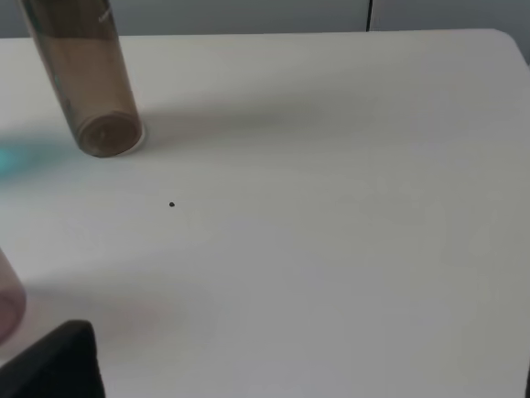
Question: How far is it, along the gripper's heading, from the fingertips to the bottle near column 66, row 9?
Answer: 32.7 cm

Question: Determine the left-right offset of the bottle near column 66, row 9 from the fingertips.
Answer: Left 15.5 cm

